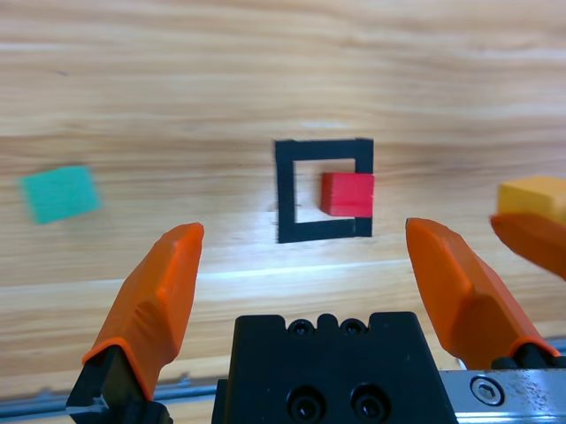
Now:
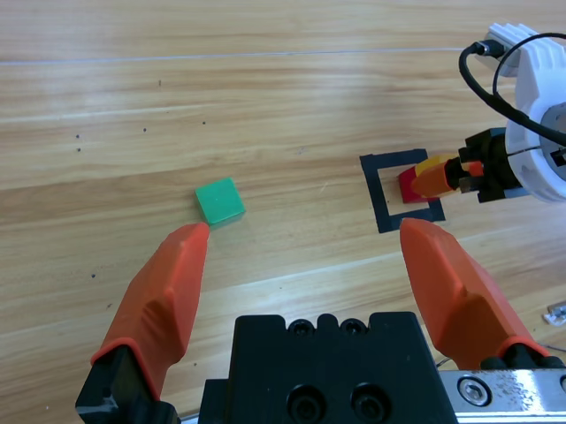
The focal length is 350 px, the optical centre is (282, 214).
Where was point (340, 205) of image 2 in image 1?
[232, 203]
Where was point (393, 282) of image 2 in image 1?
[279, 299]
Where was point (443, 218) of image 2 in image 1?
[369, 234]
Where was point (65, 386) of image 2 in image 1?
out of view
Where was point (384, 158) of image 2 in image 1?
[309, 147]
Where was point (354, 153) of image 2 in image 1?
[268, 135]
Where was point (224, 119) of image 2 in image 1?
[90, 71]
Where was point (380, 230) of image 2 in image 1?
[280, 240]
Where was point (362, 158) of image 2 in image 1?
[278, 144]
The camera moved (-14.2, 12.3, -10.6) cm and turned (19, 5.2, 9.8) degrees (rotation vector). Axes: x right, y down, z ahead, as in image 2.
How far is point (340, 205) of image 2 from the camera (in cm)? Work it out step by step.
Same point in image 1: (232, 203)
Lens distortion: small
Without the rotation = (232, 203) rotated by (-19, -5.2, -9.8) degrees = (205, 335)
Disparity in x = 205 - 340 = -135 px
Pixels from centre = 205 - 282 = -77 px
Depth = (focal length · move right - pixels from centre · move ahead) / disparity = (350 · (-14.2) - (-77) · (-10.6)) / (-135) = (-4970 - 816.2) / (-135) = -5786.2 / (-135) = 42.9 cm
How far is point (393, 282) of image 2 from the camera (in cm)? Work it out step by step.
Same point in image 1: (279, 299)
Lens distortion: small
Without the rotation = (279, 299) rotated by (-19, -5.2, -9.8) degrees = (272, 440)
Disparity in y = 440 - 282 = 158 px
Pixels from centre = 440 - 214 = 226 px
Depth = (focal length · move down - pixels from centre · move ahead) / disparity = (350 · 12.3 - 226 · (-10.6)) / 158 = (4305 - (-2395.6)) / 158 = 6700.6 / 158 = 42.4 cm
